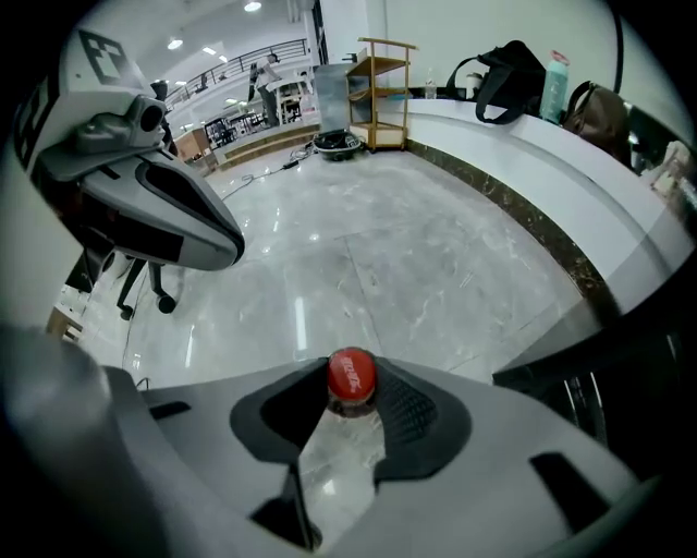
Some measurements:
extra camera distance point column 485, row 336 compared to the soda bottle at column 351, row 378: 18.2 centimeters.
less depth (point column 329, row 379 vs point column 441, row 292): Point column 329, row 379.
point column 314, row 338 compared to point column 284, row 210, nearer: Point column 314, row 338.
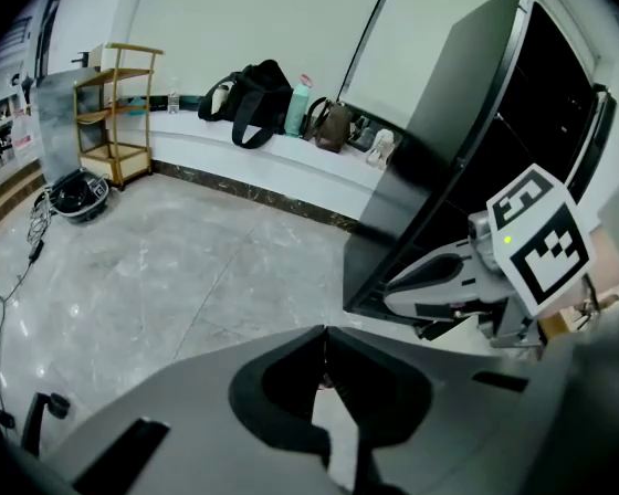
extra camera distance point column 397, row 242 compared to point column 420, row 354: 31.0 centimeters.
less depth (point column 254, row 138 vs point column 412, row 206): Point column 412, row 206.
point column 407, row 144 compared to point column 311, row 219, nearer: Point column 407, row 144.
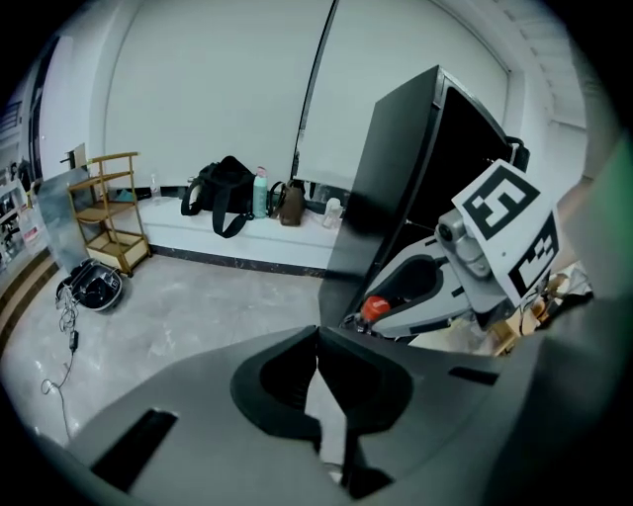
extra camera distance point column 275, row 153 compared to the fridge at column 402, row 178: 53.4 centimeters.
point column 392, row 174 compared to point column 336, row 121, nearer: Point column 392, row 174.
